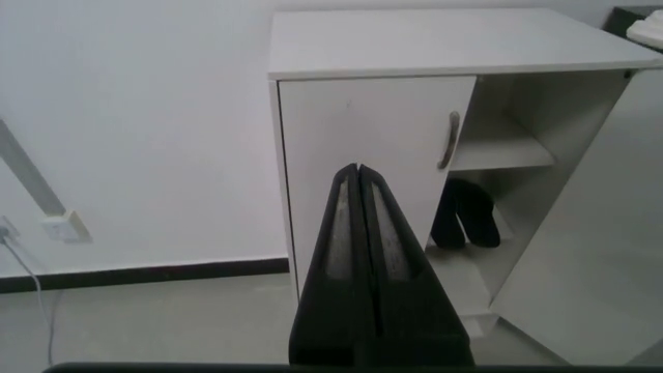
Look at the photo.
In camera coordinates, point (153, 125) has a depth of sixty centimetres.
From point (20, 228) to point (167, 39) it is fifty-seven centimetres.
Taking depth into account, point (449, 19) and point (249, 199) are fifty centimetres apart.
